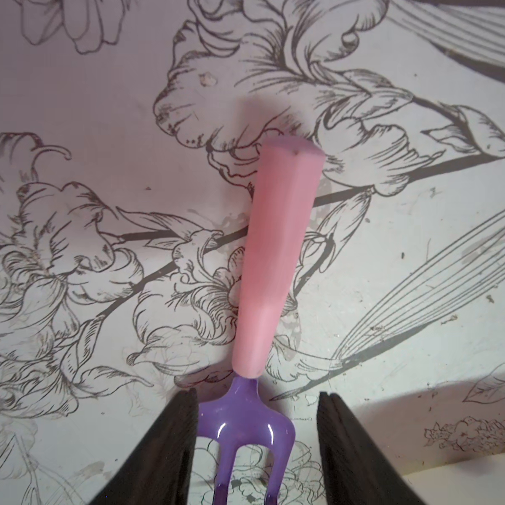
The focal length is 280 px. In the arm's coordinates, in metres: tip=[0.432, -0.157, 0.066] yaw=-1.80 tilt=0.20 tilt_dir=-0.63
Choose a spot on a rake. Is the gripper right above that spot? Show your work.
Rake: pixel (273, 263)
Going straight down, the gripper lands at: (253, 342)
Error right in the picture: about 0.009 m
Error up in the picture: about 0.037 m
Picture right, in the arm's axes = (cos(yaw), sin(yaw)) = (cos(-1.80), sin(-1.80)) = (-0.227, -0.974)
Picture up, in the arm's axes = (-sin(yaw), cos(yaw)) = (0.974, -0.227)
Move = error right * picture right + error up * picture up = 0.009 * (-0.227, -0.974) + 0.037 * (0.974, -0.227) = (0.034, -0.017) m
Goal = tip + move = (0.432, -0.157) + (0.034, -0.017) = (0.466, -0.174) m
Distance to move = sqrt(0.034^2 + (-0.017)^2) = 0.038 m
Lined up (within 0.02 m)? 0.038 >= 0.02, so no
